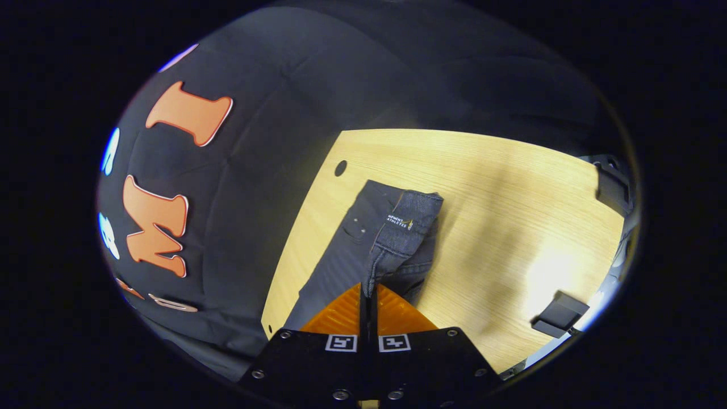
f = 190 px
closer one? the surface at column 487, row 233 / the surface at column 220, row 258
the surface at column 487, row 233

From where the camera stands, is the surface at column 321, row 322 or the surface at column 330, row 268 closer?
the surface at column 321, row 322

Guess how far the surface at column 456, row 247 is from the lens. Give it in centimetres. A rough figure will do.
22 centimeters

